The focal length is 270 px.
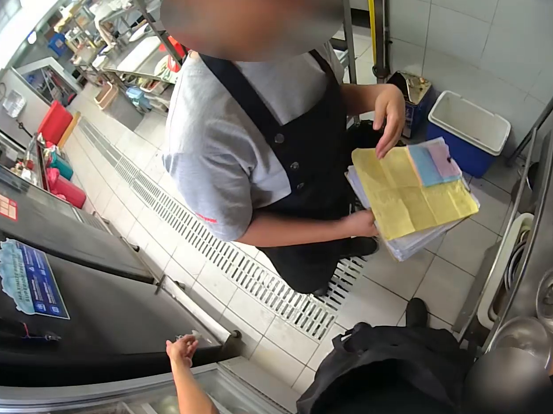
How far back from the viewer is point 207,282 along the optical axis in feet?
5.74

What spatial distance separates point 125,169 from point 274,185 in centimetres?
269.8

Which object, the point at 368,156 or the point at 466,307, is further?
the point at 466,307

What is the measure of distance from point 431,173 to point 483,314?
0.58 metres

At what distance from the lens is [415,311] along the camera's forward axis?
1.21 metres

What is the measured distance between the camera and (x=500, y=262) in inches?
29.35

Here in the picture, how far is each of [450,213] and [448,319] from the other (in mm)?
910

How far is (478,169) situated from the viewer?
4.229ft

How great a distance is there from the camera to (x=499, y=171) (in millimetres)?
1223

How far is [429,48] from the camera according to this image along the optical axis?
44.27 inches

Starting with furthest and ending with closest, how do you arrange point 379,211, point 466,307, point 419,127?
point 419,127 → point 466,307 → point 379,211

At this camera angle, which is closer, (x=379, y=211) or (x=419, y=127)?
(x=379, y=211)

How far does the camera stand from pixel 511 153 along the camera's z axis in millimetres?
1142

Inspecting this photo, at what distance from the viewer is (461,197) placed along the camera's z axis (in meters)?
0.59

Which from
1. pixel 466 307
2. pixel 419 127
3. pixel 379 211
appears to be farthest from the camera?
pixel 419 127

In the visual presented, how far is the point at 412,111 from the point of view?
1.34 metres

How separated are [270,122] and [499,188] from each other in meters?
1.58

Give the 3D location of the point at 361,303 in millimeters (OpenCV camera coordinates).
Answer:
(448, 521, 1359)

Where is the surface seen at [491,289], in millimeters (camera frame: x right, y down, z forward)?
(742, 284, 710)

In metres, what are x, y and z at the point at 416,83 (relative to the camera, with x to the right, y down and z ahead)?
(0.751, -0.742, 1.318)

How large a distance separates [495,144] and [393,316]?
1.17 m

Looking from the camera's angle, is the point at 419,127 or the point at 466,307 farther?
the point at 419,127

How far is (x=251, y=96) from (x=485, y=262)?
4.561ft
